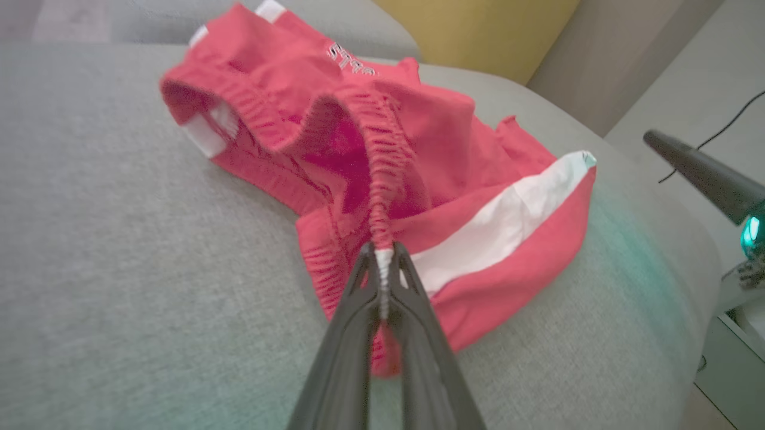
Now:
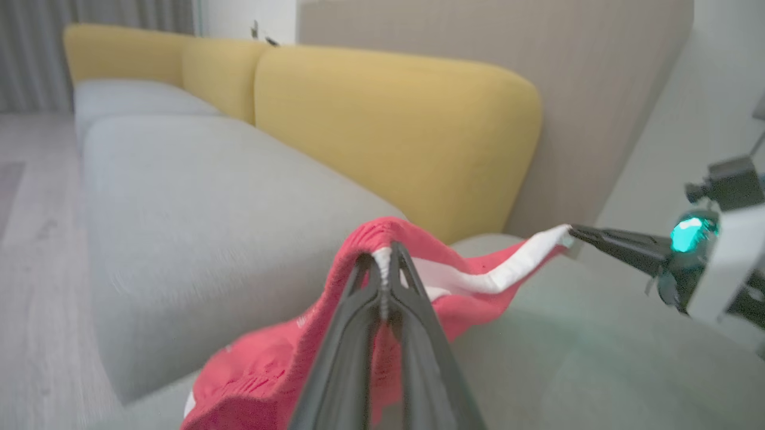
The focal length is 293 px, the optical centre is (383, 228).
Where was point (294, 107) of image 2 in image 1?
out of view
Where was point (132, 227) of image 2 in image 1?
out of view
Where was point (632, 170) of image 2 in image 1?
[679, 65]
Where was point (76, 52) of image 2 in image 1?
out of view
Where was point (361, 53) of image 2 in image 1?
out of view
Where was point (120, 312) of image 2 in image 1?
[130, 20]
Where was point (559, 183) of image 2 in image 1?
[593, 50]
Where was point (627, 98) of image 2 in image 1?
out of view
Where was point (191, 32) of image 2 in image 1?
out of view
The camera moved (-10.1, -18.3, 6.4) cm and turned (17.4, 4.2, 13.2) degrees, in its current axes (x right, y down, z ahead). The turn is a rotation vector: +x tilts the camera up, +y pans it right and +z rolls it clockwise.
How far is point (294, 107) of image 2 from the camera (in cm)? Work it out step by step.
In image 1: out of view, so can't triangulate
Estimated depth ≈ 105.3 cm
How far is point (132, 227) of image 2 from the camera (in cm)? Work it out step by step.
In image 1: out of view, so can't triangulate
Estimated depth ≈ 44.1 cm
